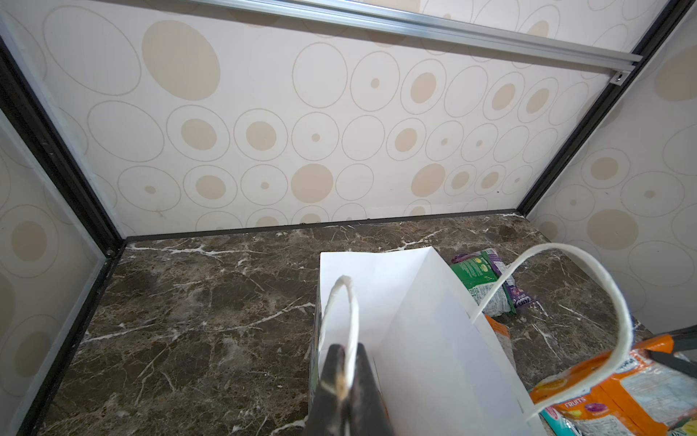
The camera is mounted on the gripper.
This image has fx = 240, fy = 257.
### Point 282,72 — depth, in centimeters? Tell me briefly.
Estimated at 43.4 cm.

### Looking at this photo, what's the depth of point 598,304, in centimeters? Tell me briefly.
The depth is 58.7 cm.

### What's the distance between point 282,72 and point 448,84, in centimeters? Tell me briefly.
It comes to 35.1 cm.

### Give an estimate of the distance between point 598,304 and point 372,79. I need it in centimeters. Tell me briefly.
That's roughly 72.9 cm.

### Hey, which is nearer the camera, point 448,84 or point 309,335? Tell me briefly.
Closer: point 309,335

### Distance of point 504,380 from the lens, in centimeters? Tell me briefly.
17.1 cm, roughly.

